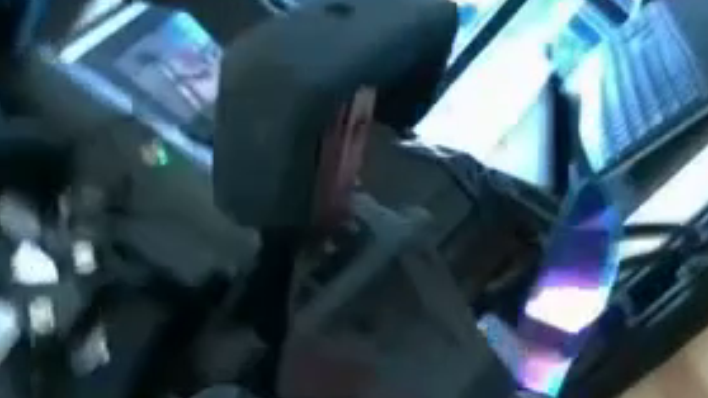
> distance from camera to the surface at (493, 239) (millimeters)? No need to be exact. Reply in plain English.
The surface at (493, 239) sits about 425 mm away.
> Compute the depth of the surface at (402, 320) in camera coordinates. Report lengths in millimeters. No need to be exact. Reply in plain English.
I'd estimate 211 mm.
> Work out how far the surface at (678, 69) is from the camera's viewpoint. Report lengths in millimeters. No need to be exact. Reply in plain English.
918 mm or so.
